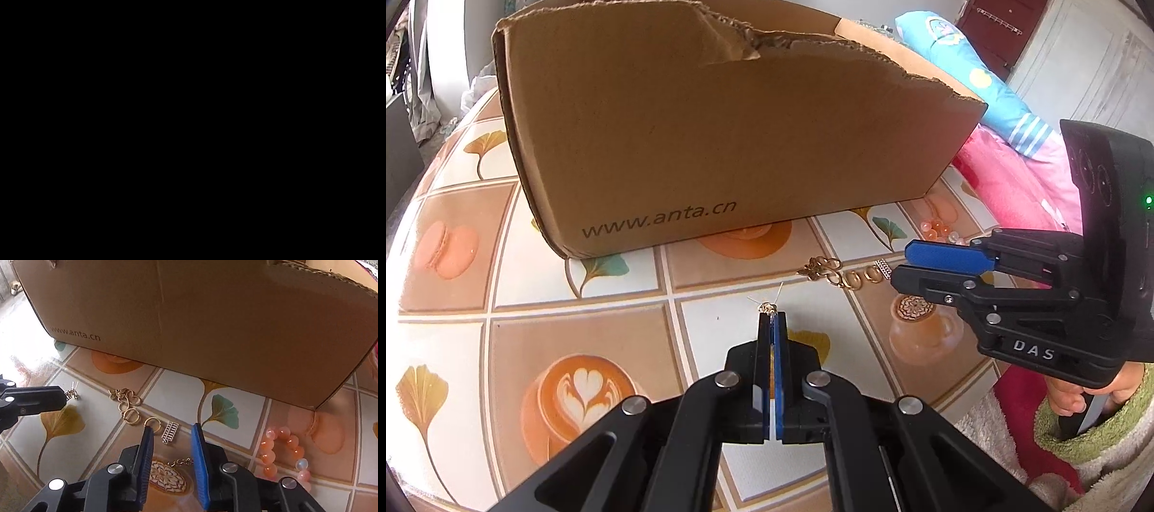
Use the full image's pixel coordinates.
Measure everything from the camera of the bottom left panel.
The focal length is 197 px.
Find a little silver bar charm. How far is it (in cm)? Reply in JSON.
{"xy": [170, 433], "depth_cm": 13.9}
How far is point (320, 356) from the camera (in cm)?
9.6
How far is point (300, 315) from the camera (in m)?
0.083
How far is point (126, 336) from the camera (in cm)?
15.5
